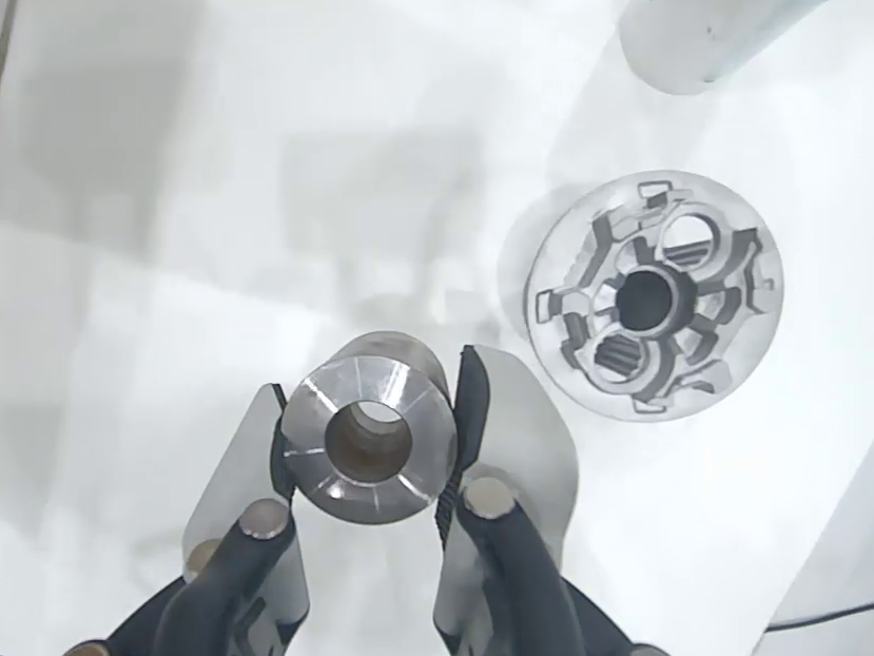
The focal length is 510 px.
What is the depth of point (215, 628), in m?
0.068
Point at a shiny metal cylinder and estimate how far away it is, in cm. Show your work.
Pixel: (380, 394)
Edges: (286, 447), (451, 413)
Size in the image = √((451 − 286)² + (447 − 413)²) = 168 px
Physical size ≈ 3.6 cm
Depth = focal length × physical size ÷ size in the image = 510 × 3.6 ÷ 168 = 10.9 cm
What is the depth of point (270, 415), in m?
0.116
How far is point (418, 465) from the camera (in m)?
0.105
